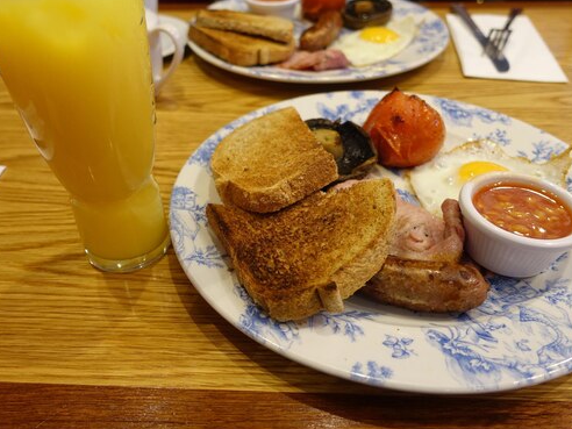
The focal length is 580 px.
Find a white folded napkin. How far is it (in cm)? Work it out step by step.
Pixel: (515, 51)
Opposite edges: (450, 31), (565, 74)
Size in pixels = sqrt((565 - 450)**2 + (74 - 31)**2) = 123 px
True size ~ 13.6 cm
Depth = focal length * true size / size in pixels = 580 * 13.6 / 123 = 64.1 cm
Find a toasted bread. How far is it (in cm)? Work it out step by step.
Pixel: (309, 247)
Opposite edges: (235, 267), (393, 221)
Size in pixels = sqrt((393 - 235)**2 + (267 - 221)**2) = 165 px
True size ~ 10.3 cm
Depth = focal length * true size / size in pixels = 580 * 10.3 / 165 = 36.2 cm
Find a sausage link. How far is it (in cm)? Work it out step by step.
Pixel: (428, 285)
Opposite edges: (367, 283), (488, 288)
Size in pixels = sqrt((488 - 367)**2 + (288 - 283)**2) = 121 px
True size ~ 7.2 cm
Depth = focal length * true size / size in pixels = 580 * 7.2 / 121 = 34.5 cm
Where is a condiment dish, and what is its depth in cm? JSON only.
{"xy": [512, 243], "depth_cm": 35.7}
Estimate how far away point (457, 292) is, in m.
0.34
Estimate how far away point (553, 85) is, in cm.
59.2
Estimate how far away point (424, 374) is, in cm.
30.4
